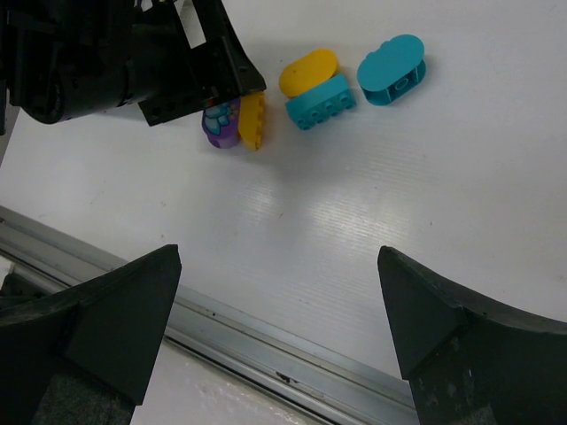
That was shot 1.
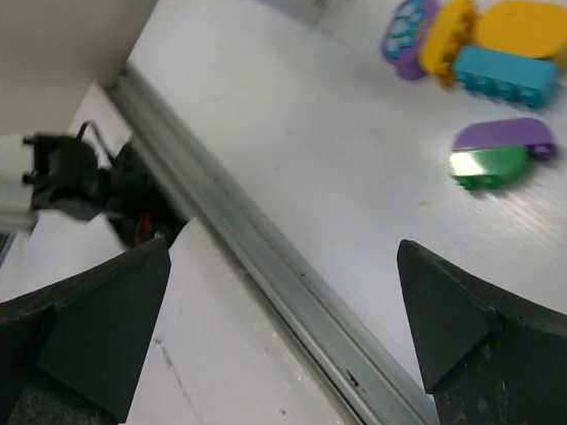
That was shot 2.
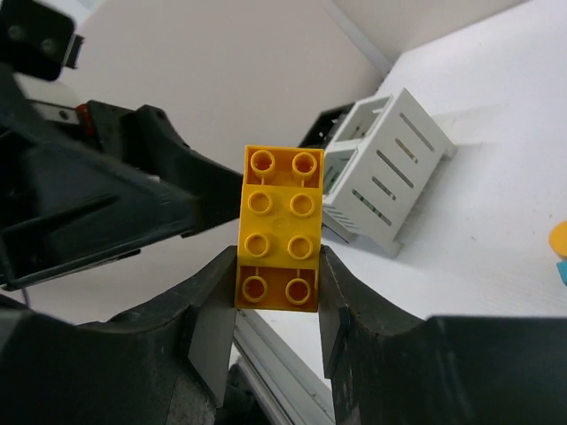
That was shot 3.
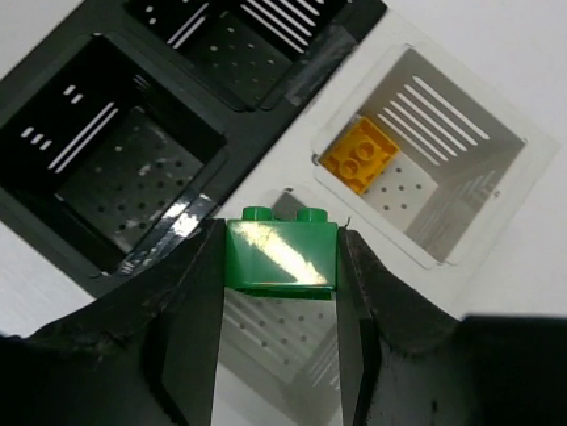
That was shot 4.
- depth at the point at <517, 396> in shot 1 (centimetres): 6.1
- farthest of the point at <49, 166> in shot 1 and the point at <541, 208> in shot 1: point at <49, 166> in shot 1
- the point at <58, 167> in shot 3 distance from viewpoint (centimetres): 14.6
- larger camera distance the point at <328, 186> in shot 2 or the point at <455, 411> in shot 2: point at <328, 186> in shot 2
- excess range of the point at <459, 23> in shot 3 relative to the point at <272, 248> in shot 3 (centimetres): 57.1
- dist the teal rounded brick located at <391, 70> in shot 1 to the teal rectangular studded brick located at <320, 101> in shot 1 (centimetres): 6.9
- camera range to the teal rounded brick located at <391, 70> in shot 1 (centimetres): 30.9
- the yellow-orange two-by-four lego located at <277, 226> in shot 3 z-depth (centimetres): 13.1
